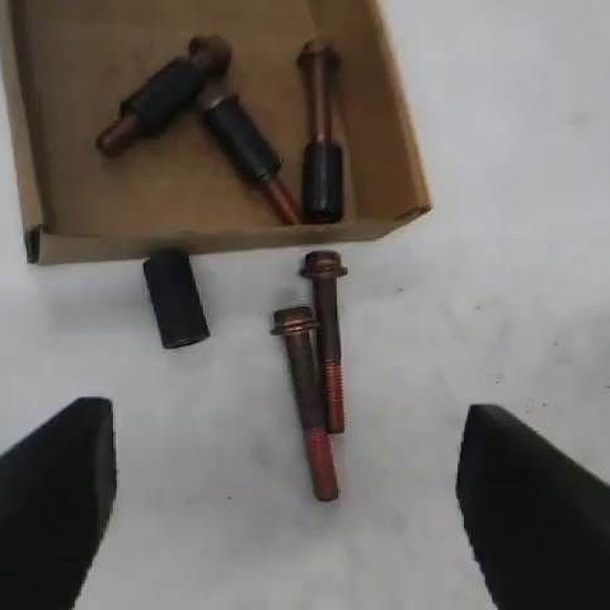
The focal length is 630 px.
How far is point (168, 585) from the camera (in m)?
0.217
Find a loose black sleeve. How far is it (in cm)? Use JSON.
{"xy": [177, 299], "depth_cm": 23.2}
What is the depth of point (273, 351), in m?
0.255
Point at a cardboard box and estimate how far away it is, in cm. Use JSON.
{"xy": [220, 237], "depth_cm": 22.7}
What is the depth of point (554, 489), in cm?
8.6
